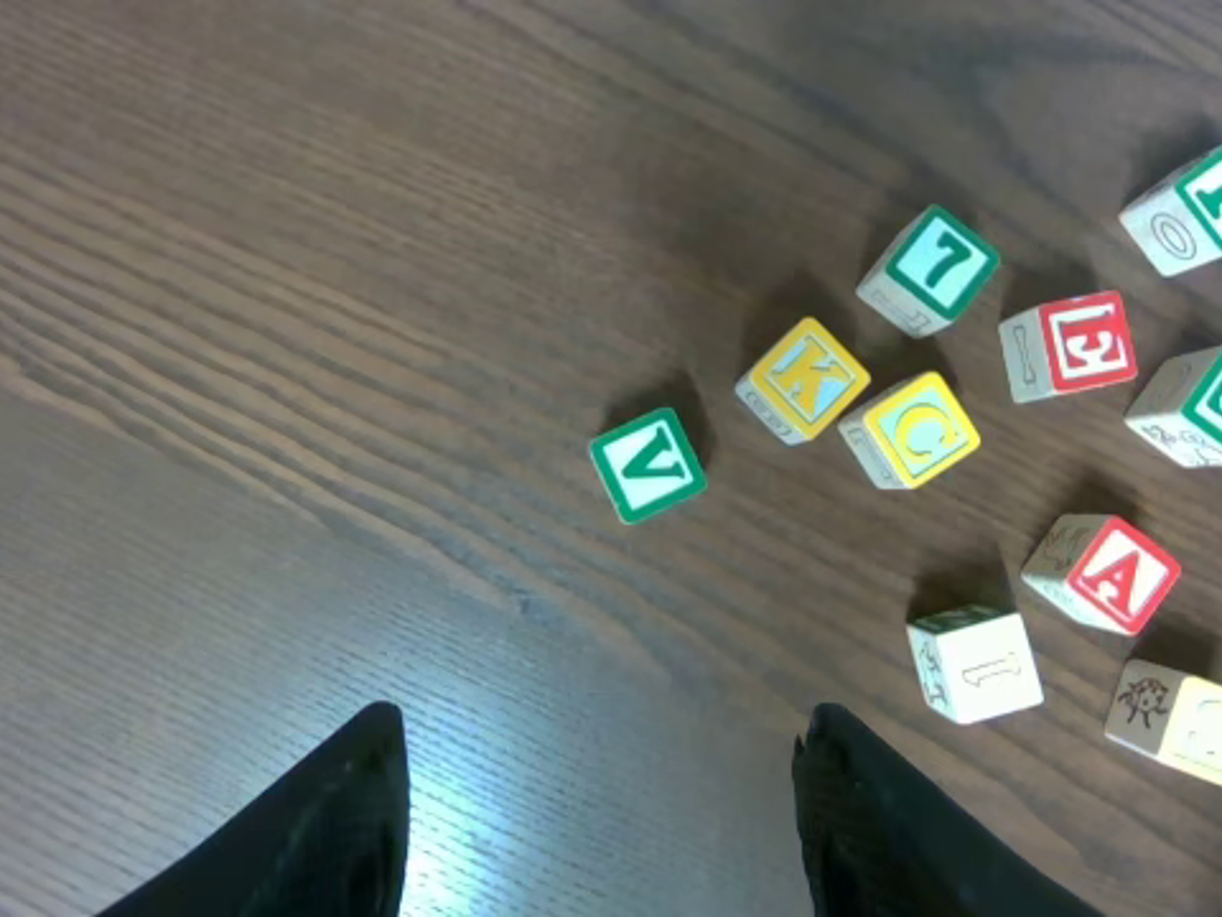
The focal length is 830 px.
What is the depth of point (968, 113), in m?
0.308
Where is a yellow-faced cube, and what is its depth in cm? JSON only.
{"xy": [910, 434], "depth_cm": 27.0}
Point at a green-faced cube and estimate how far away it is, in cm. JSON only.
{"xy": [1210, 408], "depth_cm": 27.2}
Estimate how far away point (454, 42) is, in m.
0.308
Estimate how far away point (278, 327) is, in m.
0.302
